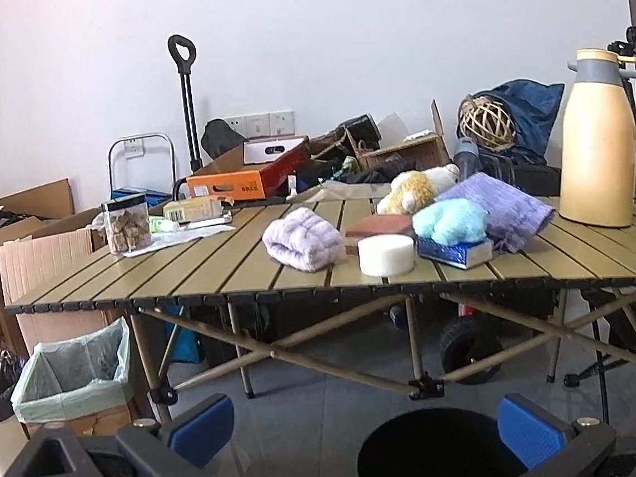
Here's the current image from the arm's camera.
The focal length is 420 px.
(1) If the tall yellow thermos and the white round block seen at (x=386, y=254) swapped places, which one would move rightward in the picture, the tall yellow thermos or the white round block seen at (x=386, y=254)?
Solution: the white round block
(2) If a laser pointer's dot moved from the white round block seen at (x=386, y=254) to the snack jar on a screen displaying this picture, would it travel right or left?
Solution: left
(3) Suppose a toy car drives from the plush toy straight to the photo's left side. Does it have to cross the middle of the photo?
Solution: yes
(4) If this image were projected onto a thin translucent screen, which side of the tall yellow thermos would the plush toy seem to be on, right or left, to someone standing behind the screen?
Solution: right
